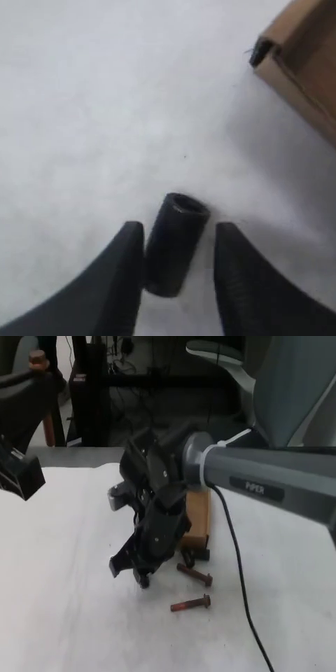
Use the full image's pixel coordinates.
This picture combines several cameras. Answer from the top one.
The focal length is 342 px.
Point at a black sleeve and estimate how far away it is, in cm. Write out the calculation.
Location: (173, 245)
Opposite edges: (152, 293), (191, 197)
Size in pixels = sqrt((191 - 152)^2 + (293 - 197)^2) = 104 px
True size ≈ 3.6 cm
Distance = focal length * true size / size in pixels = 342 * 3.6 / 104 = 11.8 cm
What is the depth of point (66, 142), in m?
0.135
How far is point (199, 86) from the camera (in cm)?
13.0
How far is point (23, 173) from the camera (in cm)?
13.7
